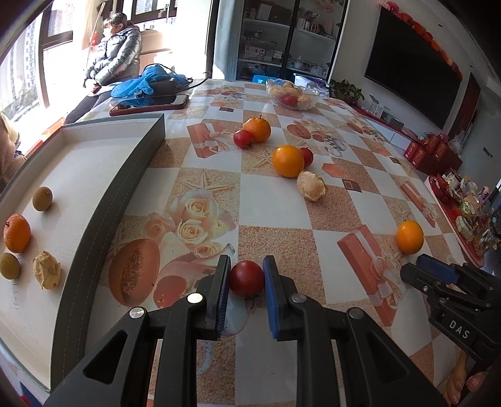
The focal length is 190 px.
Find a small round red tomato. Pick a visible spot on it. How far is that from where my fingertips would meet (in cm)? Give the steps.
Where the fingertips would meet: at (245, 263), depth ≈ 13.1 cm
Small round red tomato: at (242, 139), depth ≈ 21.5 cm
Forward = object depth − fingertip depth = 21.5 − 13.1 = 8.4 cm
Right of the fingertips ≈ -0.3 cm
Down from the fingertips ≈ -12.2 cm
Total distance = √(forward² + right² + down²) = √(8.4² + (-0.3)² + (-12.2)²) = 14.8 cm
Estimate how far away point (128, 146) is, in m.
0.205
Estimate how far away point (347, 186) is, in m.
0.210
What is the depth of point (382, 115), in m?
1.758
